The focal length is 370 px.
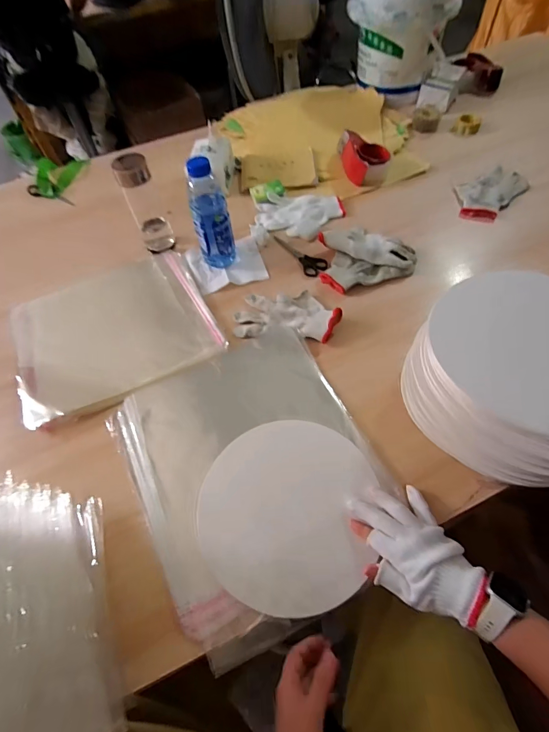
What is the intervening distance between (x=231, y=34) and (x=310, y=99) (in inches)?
10.40

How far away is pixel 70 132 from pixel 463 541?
2.61 metres

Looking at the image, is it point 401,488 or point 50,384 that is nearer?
point 401,488

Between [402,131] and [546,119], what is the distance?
407 mm

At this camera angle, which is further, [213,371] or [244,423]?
[213,371]

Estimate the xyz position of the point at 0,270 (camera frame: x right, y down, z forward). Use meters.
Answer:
(-0.619, -0.216, 0.844)

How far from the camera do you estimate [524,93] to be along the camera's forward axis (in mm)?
1121

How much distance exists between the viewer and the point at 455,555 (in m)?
0.42

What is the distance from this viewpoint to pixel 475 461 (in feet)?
1.60

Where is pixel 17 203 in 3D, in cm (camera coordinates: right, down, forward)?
(-65.1, -41.1, 94.5)

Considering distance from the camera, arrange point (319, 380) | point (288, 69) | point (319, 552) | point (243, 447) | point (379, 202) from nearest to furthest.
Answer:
1. point (319, 552)
2. point (243, 447)
3. point (319, 380)
4. point (379, 202)
5. point (288, 69)

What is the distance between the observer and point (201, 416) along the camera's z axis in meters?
0.58

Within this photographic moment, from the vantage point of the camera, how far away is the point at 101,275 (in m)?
0.80

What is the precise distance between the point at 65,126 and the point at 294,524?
2.31 m

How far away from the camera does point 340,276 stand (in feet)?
2.32

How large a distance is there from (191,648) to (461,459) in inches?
15.96

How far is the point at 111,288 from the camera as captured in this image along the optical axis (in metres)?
0.79

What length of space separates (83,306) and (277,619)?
2.152 feet

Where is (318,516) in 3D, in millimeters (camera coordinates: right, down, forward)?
(58, 195, 485)

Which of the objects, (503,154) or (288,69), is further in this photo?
(288,69)

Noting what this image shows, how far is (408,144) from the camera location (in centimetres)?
98.5

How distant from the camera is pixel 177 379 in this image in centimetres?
61.8

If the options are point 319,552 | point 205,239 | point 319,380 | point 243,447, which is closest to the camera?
point 319,552
